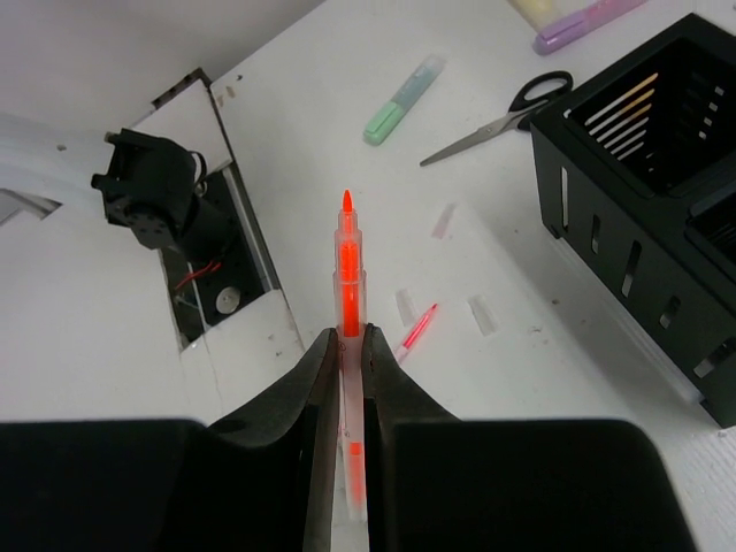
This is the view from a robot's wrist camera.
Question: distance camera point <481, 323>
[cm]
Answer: 36.4 centimetres.

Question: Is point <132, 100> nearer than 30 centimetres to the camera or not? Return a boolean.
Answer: False

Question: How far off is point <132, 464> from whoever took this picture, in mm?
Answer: 32 millimetres.

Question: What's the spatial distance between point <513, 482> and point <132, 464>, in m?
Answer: 0.026 metres.

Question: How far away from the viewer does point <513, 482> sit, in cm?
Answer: 3.0 centimetres.

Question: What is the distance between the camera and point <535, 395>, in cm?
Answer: 32.8 centimetres.

